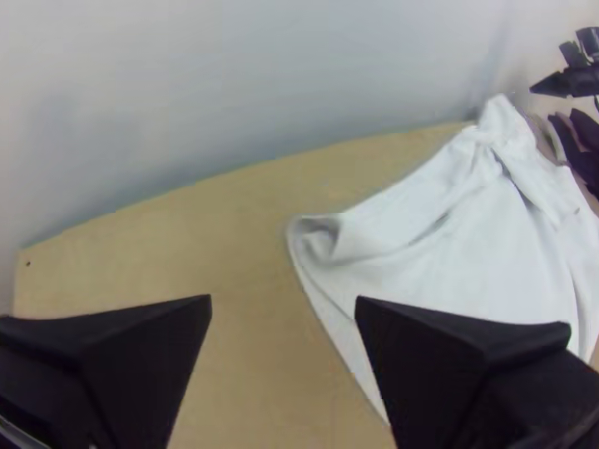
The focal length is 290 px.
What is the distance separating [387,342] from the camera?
0.087 metres

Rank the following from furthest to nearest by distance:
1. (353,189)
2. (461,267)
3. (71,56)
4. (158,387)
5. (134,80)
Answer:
(353,189) > (461,267) > (134,80) > (71,56) > (158,387)

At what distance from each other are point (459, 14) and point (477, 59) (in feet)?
0.447

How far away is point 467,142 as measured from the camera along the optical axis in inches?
16.39

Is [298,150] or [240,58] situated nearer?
[240,58]

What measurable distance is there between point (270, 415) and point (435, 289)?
18.5 cm

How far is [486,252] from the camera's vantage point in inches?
10.87

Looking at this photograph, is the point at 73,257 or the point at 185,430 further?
the point at 73,257

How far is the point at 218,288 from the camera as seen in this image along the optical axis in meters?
0.246

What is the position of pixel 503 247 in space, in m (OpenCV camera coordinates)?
(0.249, 0.026, 0.283)

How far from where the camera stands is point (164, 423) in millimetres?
66

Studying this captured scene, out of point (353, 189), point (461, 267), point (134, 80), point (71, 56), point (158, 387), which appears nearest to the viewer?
point (158, 387)

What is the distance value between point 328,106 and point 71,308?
1.316 feet

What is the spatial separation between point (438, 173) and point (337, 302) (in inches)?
9.33

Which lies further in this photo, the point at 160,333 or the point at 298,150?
the point at 298,150

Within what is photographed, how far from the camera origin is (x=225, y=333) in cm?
22.2

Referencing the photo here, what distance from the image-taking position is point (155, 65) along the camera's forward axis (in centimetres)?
22.6

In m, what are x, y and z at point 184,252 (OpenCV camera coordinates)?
(-0.113, 0.027, 0.265)

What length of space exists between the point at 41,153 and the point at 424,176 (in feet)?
1.518

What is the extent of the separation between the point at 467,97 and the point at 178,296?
64.5 cm

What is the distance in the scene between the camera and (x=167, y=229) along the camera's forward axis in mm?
280

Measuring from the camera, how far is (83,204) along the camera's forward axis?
0.935ft

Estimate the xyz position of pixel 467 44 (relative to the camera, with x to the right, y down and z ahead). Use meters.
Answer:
(0.316, -0.333, 0.386)
